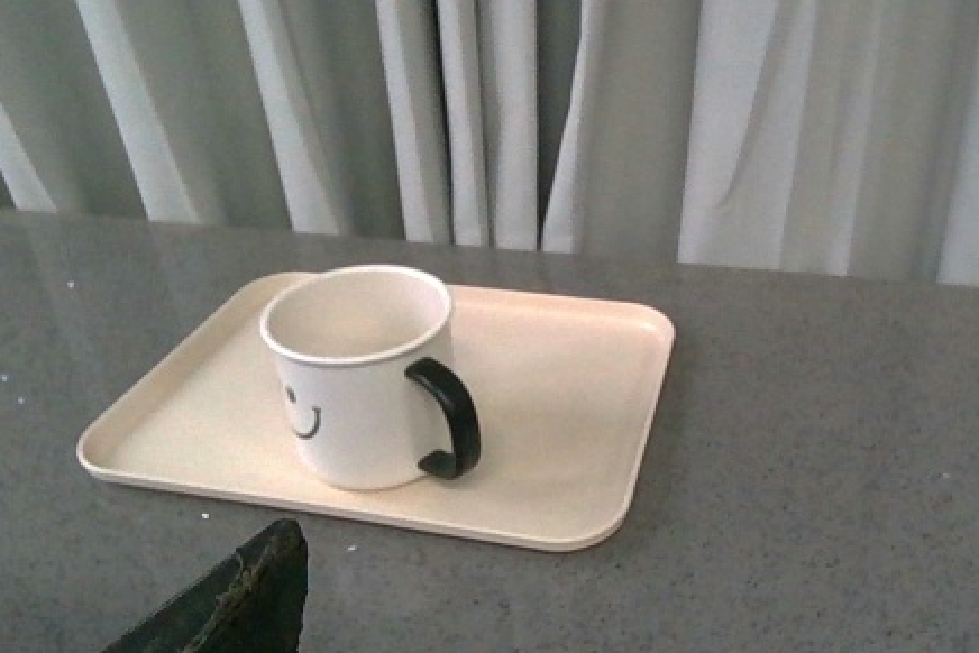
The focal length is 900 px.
Prompt: Can you see if the mug is left of the fingertips?
A: No
B: Yes
Response: B

Prompt: How far does the arm still need to advance before the fingertips are even with the mug?
A: 28 cm
B: 57 cm
C: 80 cm
D: 40 cm
Response: A

